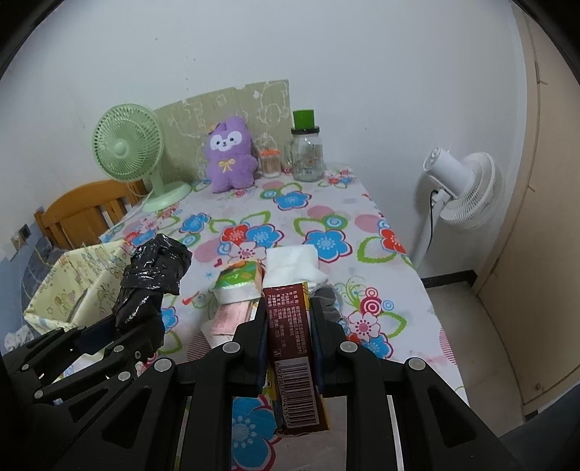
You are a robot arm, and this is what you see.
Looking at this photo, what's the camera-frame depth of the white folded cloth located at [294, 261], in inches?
approx. 11.5 in
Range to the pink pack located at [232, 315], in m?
approx. 0.238 m
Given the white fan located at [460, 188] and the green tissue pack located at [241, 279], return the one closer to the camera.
the green tissue pack
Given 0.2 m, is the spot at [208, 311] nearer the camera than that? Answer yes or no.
no
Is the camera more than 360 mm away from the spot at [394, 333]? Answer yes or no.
no
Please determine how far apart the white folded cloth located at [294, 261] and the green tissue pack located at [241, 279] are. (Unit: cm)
approx. 7.5 cm
